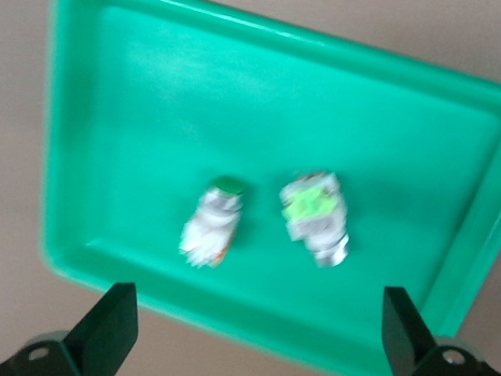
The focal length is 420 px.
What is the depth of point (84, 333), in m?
0.116
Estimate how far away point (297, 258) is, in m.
0.340
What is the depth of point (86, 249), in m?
0.370
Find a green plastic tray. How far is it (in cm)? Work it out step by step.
Pixel: (456, 149)
Endpoints: (46, 124), (498, 253)
Size in the image = sqrt((498 - 46)^2 + (253 - 124)^2) = 470 px
Physical size: about 33.7 cm
Depth = focal length * physical size / size in the image = 420 * 33.7 / 470 = 30.1 cm
